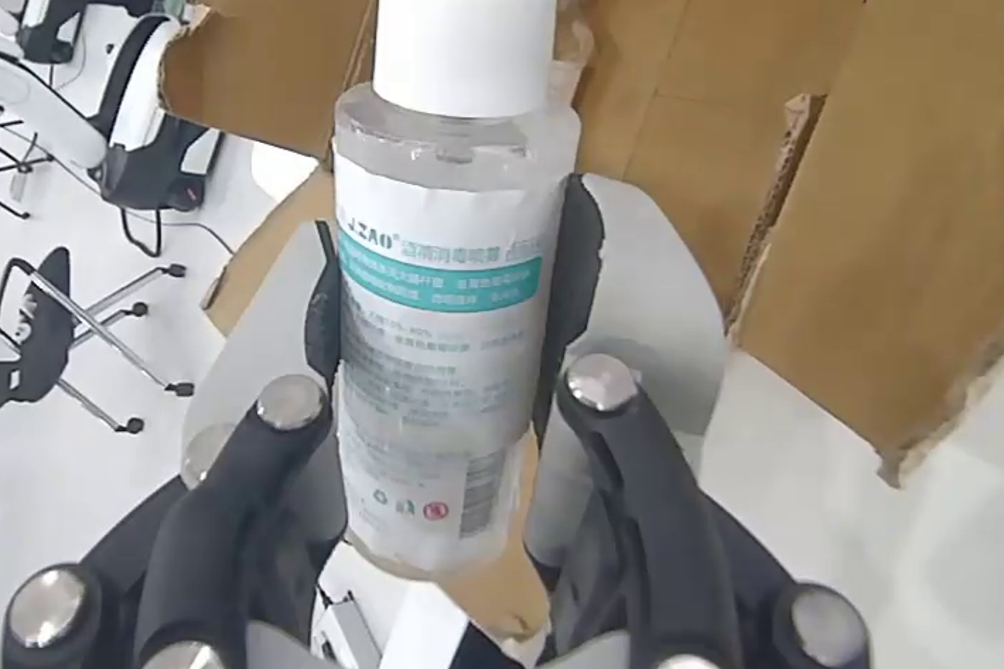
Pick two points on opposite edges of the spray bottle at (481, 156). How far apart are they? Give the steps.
Actual size ≈ 3.6 cm
Opposite edges: (336, 137), (571, 169)
Apparent size = √((571 − 336)² + (169 − 137)²) = 237 px
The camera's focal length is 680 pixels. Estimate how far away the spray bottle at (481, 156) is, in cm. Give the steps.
Distance = focal length × actual size / apparent size = 680 × 3.6 / 237 = 10.3 cm
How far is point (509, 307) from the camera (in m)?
0.108
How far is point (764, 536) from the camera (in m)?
0.356
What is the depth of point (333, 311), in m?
0.112
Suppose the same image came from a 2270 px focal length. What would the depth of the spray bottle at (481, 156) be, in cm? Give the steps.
Distance = focal length × actual size / apparent size = 2270 × 3.6 / 237 = 34.5 cm
